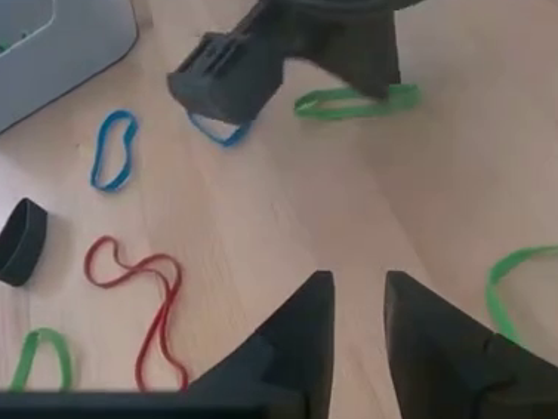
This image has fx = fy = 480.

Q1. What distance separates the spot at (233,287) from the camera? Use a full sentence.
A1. The spot at (233,287) sits 26.7 centimetres from the camera.

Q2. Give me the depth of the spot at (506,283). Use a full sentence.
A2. The distance from the camera to the spot at (506,283) is 20.8 centimetres.

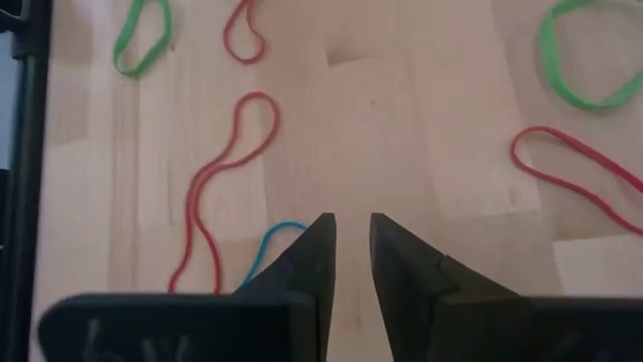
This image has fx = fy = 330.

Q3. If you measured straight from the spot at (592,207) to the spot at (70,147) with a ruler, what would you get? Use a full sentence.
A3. The distance separating the spot at (592,207) and the spot at (70,147) is roughly 32.8 centimetres.

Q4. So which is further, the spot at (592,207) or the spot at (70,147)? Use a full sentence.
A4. Of the spot at (592,207) and the spot at (70,147), the more distant from the viewpoint is the spot at (70,147).

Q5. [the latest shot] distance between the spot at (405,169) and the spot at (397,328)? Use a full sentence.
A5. distance from the spot at (405,169) to the spot at (397,328) is roughly 10.4 centimetres

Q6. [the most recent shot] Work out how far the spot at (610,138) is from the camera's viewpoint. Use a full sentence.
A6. From where the picture was taken, the spot at (610,138) is about 15.1 centimetres away.

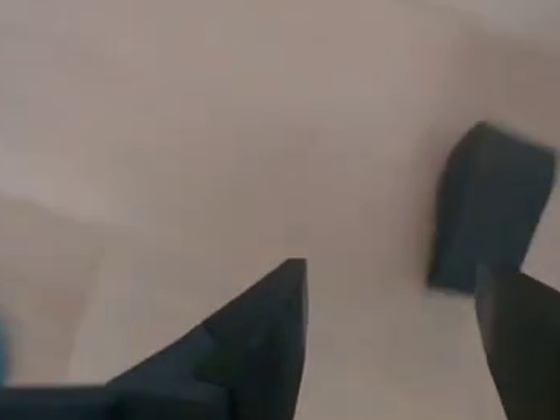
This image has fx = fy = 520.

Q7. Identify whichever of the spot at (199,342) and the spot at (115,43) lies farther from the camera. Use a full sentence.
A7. Of the spot at (199,342) and the spot at (115,43), the camera is farther from the spot at (115,43).

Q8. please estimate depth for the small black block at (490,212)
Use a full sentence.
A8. From the viewpoint of this photo, the small black block at (490,212) is 14.4 centimetres away.

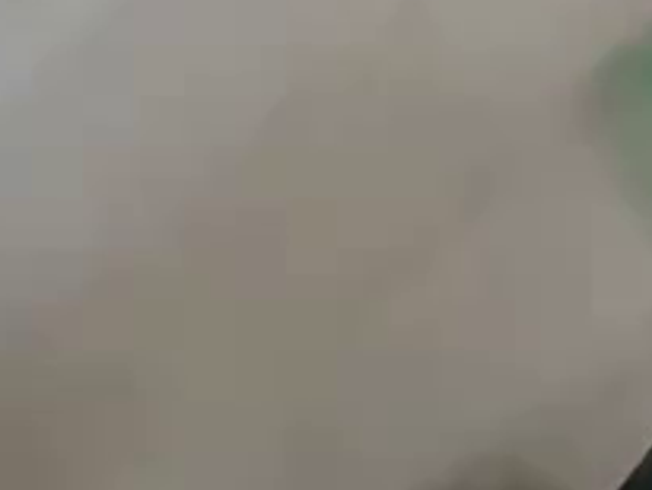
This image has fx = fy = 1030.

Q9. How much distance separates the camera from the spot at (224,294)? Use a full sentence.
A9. The distance from the camera to the spot at (224,294) is 26.6 centimetres.

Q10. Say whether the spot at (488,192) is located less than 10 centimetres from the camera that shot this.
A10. No.

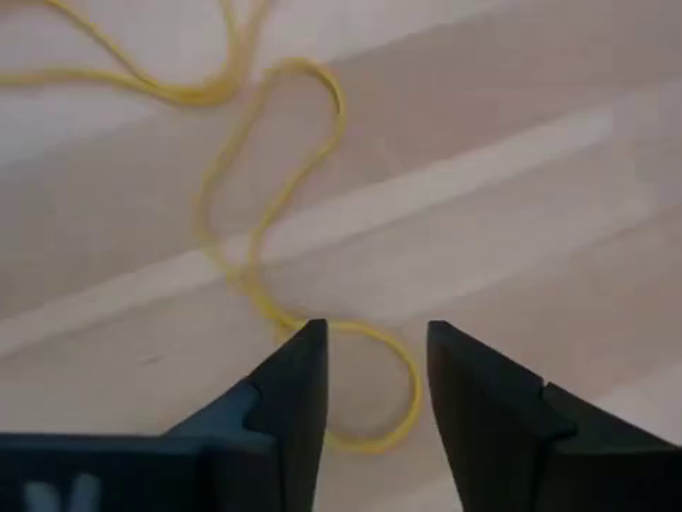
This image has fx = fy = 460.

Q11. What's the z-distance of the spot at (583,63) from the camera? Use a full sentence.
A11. The spot at (583,63) appears at a camera distance of 17.4 centimetres.

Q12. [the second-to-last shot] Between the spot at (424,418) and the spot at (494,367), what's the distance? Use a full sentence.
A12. Measured in 3D, the distance from the spot at (424,418) to the spot at (494,367) is 2.3 centimetres.

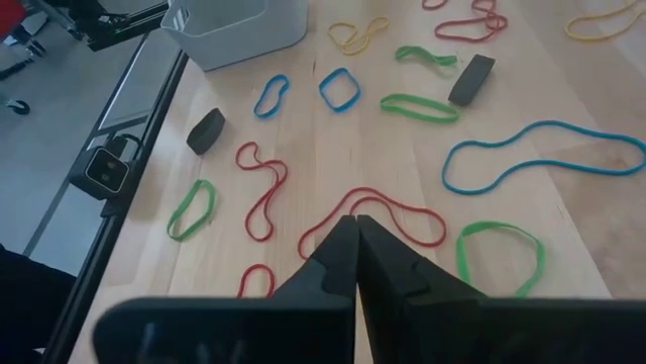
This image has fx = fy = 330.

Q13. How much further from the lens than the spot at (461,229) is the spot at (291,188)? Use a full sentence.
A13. The spot at (291,188) sits deeper in the scene than the spot at (461,229), by 7.6 centimetres.

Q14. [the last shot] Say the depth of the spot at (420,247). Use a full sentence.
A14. The z-distance from the camera to the spot at (420,247) is 24.6 centimetres.

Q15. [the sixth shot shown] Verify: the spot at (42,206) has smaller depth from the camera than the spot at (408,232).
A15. No.

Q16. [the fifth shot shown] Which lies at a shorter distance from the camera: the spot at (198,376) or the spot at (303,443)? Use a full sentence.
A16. Checking the spot at (198,376) against the spot at (303,443), the one with less depth is the spot at (303,443).

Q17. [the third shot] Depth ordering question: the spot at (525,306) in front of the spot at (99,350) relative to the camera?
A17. Yes.

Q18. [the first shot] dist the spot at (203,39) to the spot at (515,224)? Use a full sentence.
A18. The Euclidean distance from the spot at (203,39) to the spot at (515,224) measures 17.2 centimetres.

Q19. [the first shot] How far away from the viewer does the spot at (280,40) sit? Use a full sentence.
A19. From the lens, the spot at (280,40) is about 22.1 centimetres away.

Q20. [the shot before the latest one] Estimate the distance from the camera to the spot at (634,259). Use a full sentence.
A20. The spot at (634,259) lies at roughly 16.6 centimetres from the camera.

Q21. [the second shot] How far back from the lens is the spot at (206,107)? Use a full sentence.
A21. From where the picture was taken, the spot at (206,107) is about 21.6 centimetres away.

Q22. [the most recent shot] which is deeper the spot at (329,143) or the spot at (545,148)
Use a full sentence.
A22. Out of the spot at (329,143) and the spot at (545,148), the one further from the camera is the spot at (329,143).

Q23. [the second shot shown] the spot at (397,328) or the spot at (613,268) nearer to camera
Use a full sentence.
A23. The spot at (397,328) and the spot at (613,268) differ in depth, and the closer of them is the spot at (397,328).

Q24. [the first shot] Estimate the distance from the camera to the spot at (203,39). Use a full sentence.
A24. Seen from the camera, the spot at (203,39) lies at a depth of 23.4 centimetres.

